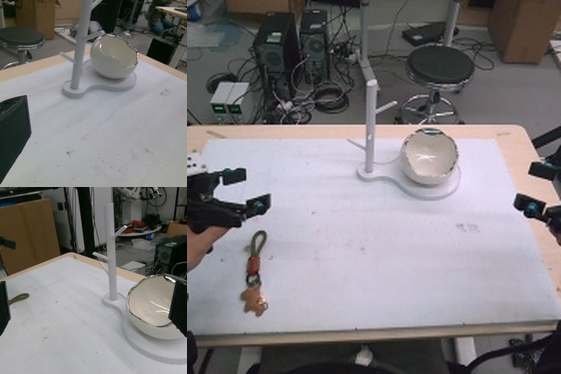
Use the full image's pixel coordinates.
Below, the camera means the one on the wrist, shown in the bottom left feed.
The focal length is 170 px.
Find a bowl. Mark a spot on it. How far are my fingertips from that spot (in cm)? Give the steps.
Where the fingertips would meet: pixel (83, 290), depth ~ 11.2 cm
Bowl: pixel (151, 307), depth ~ 36.9 cm
Forward = object depth - fingertip depth = 36.9 - 11.2 = 25.7 cm
Right of the fingertips ~ 16.8 cm
Down from the fingertips ~ 5.3 cm
Distance = sqrt(forward**2 + right**2 + down**2) = sqrt(25.7**2 + 16.8**2 + 5.3**2) = 31.2 cm
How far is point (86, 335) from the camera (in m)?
0.39
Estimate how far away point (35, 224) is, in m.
2.01
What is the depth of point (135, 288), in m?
0.37
